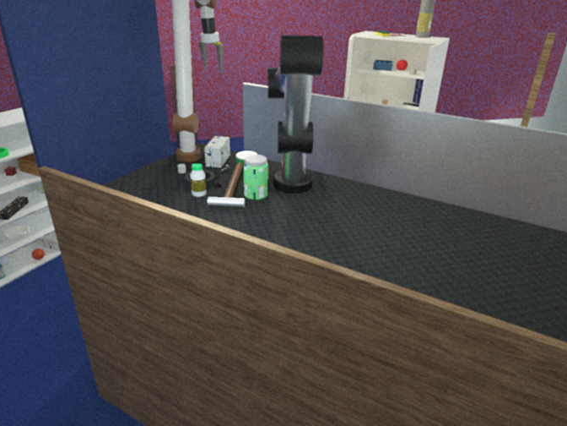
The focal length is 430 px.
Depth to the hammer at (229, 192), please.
Looks like 1.37 meters.
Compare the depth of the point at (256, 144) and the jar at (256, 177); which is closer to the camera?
It's the jar at (256, 177).
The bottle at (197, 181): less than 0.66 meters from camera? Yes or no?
no
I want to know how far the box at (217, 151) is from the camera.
Around 1.57 meters.
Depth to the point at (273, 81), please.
Roughly 1.44 meters from the viewpoint.
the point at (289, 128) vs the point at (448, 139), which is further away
My answer is the point at (448, 139).
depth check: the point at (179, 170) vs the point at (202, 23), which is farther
The point at (202, 23), by depth.
